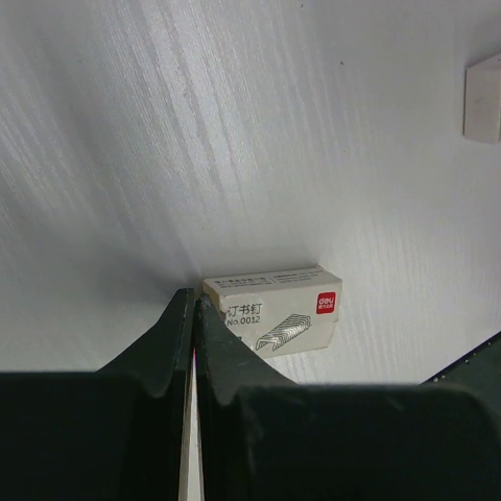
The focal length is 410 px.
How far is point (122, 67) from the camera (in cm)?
11.2
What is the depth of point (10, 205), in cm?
11.6
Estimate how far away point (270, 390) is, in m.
0.03
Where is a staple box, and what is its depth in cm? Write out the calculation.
Location: (273, 309)
Edges: (271, 272), (279, 355)
Span in pixels = √((279 - 271)² + (355 - 272)²) = 83 px
True span ≈ 3.1 cm
Distance = focal length × true span / span in pixels = 410 × 3.1 / 83 = 15.3 cm
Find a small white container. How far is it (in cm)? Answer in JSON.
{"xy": [491, 96], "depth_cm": 16.2}
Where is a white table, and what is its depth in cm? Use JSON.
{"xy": [61, 156], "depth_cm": 11.5}
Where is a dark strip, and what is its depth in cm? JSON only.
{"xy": [482, 372], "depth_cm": 25.4}
